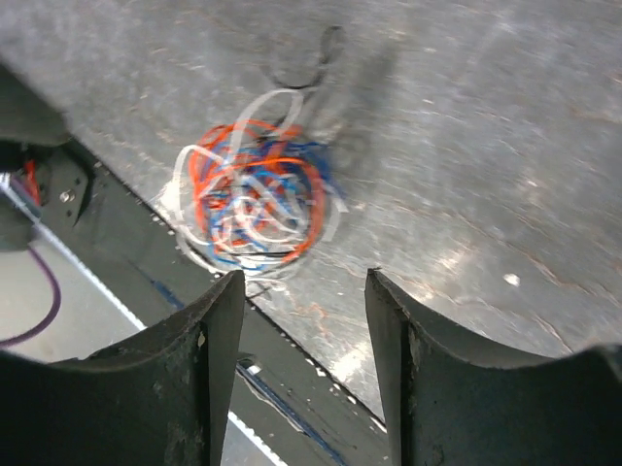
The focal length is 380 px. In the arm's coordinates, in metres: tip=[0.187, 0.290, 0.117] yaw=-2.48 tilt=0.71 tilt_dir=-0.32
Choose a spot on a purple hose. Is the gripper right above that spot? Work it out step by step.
Purple hose: pixel (52, 313)
Spot straight below the gripper: (377, 215)
Gap right in the picture ≈ -0.350 m
Gap up in the picture ≈ -0.144 m
Picture right, in the arm's axes = (cos(yaw), sin(yaw)) = (cos(-2.48), sin(-2.48)) = (-0.789, -0.614)
Picture up, in the arm's axes = (-sin(yaw), cos(yaw)) = (0.614, -0.789)
Move = gap right · picture right + gap up · picture up = -0.350 · (-0.789, -0.614) + (-0.144) · (0.614, -0.789) = (0.188, 0.329) m
New position = tip + move = (0.187, 0.290) + (0.188, 0.329) = (0.375, 0.619) m
Length of the move = √(0.188² + 0.329²) = 0.379 m
Lined up (within 0.02 m)? 0.379 ≥ 0.02, so no
